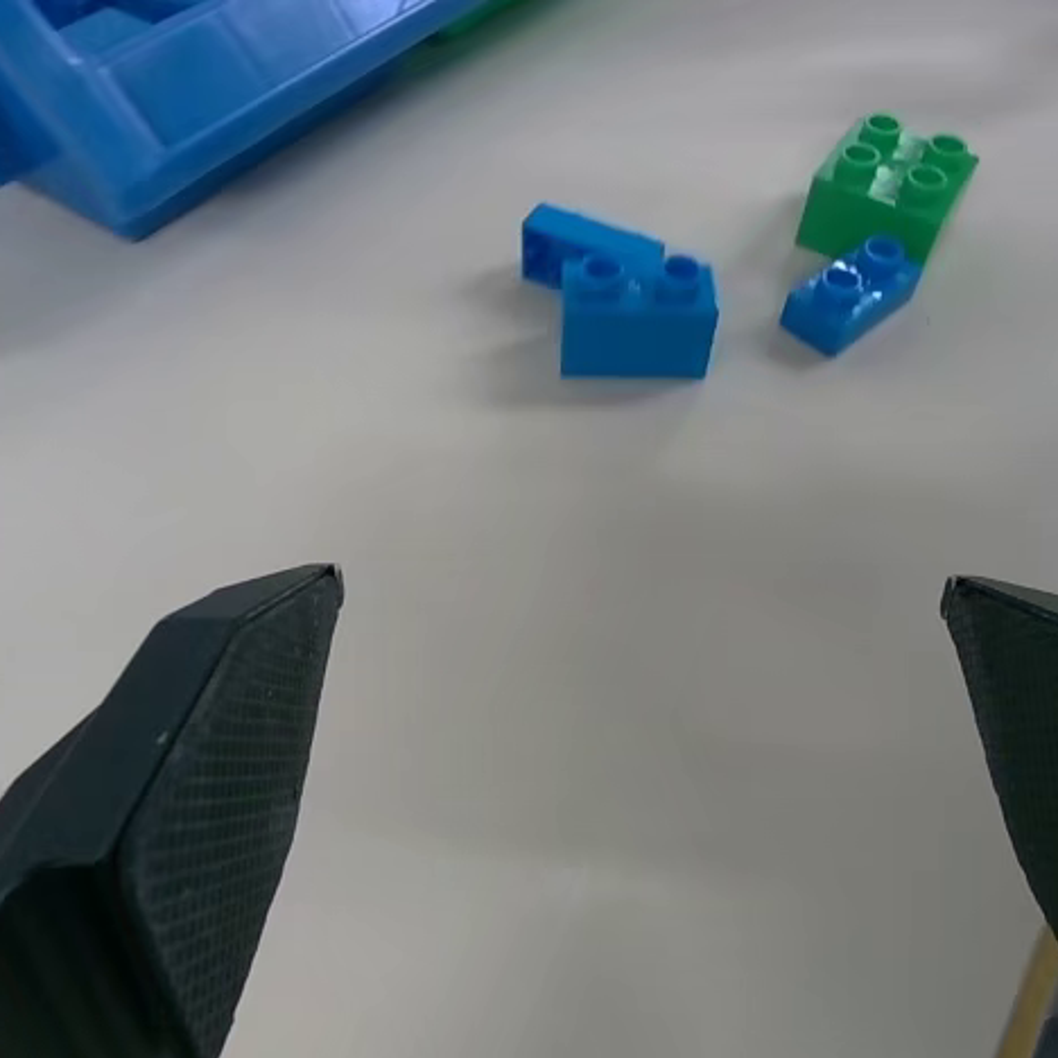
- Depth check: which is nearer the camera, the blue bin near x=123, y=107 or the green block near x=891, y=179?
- the blue bin
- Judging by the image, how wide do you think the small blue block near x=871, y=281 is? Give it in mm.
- 17 millimetres
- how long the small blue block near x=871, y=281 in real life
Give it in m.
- 0.029 metres
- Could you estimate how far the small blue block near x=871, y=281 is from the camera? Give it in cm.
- 19.8 centimetres
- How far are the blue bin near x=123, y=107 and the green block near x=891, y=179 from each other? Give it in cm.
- 17.1 centimetres
